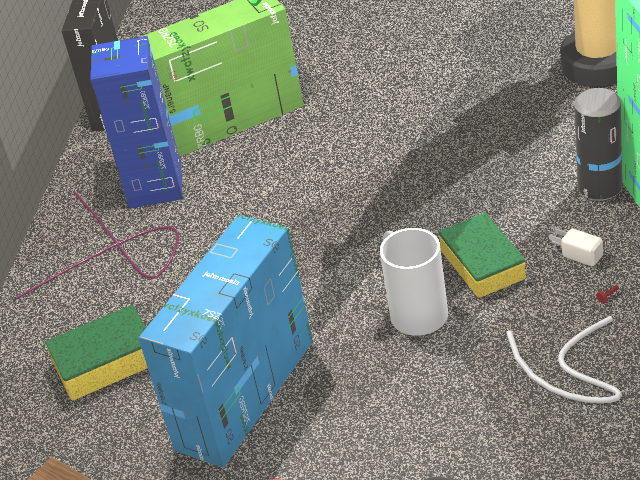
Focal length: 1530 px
1. What is the direct line distance between the box near (228, 339) and the surface at (504, 315)?
about 0.34 m
2. How far does the surface at (141, 162) lie from the point of view of this shot?
about 1.90 m
3. Is the separation between the plug near (579, 246) and the camera under 3 m?
yep
4. Checking: how far is the box near (228, 339) from my camera right now?
about 1.55 m
